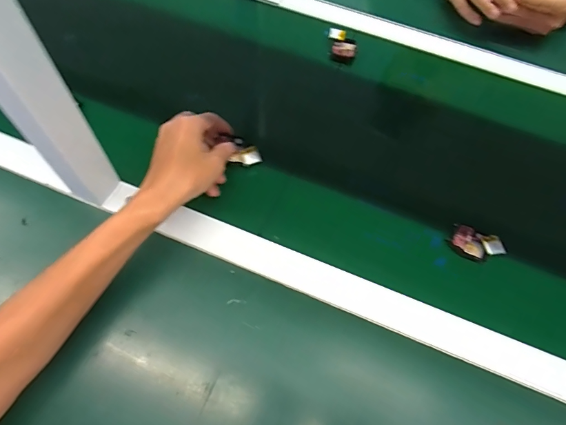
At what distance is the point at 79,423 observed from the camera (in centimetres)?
35.7

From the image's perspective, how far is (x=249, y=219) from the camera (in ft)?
1.488

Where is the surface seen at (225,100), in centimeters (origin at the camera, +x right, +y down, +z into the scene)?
(-12.3, -24.0, 82.9)

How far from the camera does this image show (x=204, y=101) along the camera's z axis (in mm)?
813

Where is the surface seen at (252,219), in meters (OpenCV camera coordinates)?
(-0.036, 0.008, 0.455)

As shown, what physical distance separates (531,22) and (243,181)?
515mm

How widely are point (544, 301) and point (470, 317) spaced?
0.235ft

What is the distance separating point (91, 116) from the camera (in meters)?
0.571

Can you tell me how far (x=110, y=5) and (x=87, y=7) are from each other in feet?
0.125

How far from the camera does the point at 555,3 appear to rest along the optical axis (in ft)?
1.870

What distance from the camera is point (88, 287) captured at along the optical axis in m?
0.351

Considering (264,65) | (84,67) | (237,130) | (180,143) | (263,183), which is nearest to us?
(180,143)

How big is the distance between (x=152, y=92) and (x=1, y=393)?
60.7 centimetres

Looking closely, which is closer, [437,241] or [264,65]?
[437,241]

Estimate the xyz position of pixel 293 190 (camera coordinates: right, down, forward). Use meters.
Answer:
(0.012, -0.026, 0.464)

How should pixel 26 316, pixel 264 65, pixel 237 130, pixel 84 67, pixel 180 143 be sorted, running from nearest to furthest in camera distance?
pixel 26 316 → pixel 180 143 → pixel 84 67 → pixel 264 65 → pixel 237 130

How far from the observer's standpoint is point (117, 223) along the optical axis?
35.3 centimetres

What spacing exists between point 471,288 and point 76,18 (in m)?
0.760

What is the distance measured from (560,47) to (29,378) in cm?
93.0

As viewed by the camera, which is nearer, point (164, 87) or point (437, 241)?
point (437, 241)

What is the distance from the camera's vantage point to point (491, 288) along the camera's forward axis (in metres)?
0.418

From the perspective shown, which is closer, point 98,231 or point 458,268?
point 98,231

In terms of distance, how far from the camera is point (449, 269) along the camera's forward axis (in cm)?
44.3
